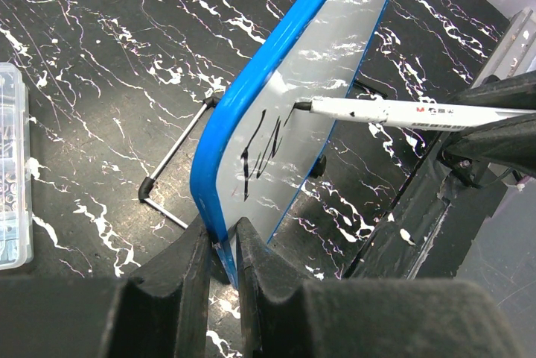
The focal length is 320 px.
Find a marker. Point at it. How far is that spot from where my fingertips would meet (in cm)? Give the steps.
Where the fingertips would meet: pixel (222, 220), depth ≈ 14.9 cm
Marker: pixel (409, 113), depth ≈ 12.3 cm
Forward = object depth - fingertip depth = 12.3 - 14.9 = -2.6 cm
Right of the fingertips ≈ 7.2 cm
Down from the fingertips ≈ -4.4 cm
Total distance = √(forward² + right² + down²) = √((-2.6)² + 7.2² + (-4.4)²) = 8.8 cm
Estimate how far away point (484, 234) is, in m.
0.448
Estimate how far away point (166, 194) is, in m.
0.365
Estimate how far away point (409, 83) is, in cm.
48.4
